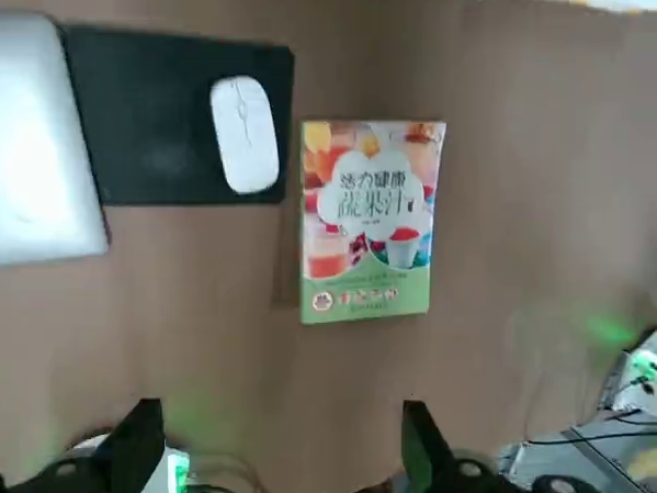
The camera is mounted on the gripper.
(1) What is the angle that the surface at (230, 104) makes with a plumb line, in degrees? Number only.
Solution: 72
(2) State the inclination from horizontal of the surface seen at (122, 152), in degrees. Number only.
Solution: 2
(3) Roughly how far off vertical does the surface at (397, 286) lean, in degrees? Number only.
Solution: 77
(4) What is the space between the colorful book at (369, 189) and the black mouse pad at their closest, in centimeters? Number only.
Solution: 1.4
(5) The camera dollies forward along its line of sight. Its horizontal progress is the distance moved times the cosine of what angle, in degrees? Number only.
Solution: 59
